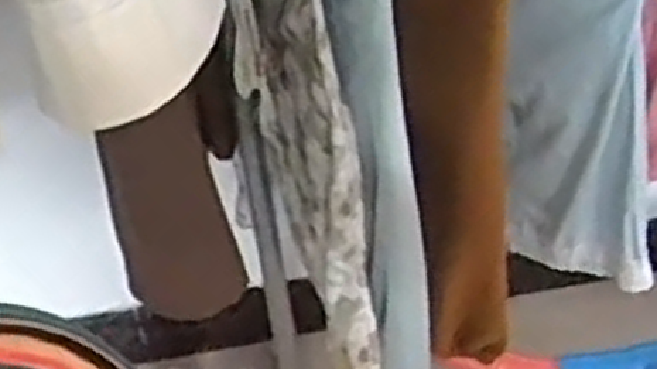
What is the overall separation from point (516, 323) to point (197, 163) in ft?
2.967

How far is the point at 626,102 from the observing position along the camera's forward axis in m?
0.881

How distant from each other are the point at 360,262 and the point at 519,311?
27.90 inches

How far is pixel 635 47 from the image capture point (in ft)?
2.810

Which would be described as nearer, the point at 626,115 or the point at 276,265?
the point at 626,115

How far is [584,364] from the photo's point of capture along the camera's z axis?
4.431 feet

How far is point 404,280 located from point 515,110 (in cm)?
19.6

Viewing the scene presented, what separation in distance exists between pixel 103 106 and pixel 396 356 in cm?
37.2

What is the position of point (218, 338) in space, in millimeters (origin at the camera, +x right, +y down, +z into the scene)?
(-148, 210, 1479)

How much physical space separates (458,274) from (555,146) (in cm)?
16.4

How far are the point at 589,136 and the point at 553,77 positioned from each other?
0.218 feet

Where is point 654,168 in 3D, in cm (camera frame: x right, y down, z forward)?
(29.3, -1.3, 91.3)

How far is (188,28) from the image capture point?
0.688 meters

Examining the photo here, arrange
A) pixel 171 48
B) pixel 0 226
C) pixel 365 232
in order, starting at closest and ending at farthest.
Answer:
pixel 171 48 < pixel 365 232 < pixel 0 226

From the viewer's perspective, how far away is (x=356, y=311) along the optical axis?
889 millimetres

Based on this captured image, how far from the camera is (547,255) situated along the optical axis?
1049 mm

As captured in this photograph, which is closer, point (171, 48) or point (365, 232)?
point (171, 48)

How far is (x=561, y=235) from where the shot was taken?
3.284 feet

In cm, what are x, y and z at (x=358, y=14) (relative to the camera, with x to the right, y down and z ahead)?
(2.2, -12.4, 76.2)

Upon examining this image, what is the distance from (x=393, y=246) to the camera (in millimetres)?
877

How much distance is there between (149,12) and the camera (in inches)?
26.02

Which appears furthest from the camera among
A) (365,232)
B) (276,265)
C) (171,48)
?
(276,265)

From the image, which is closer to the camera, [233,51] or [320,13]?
[320,13]
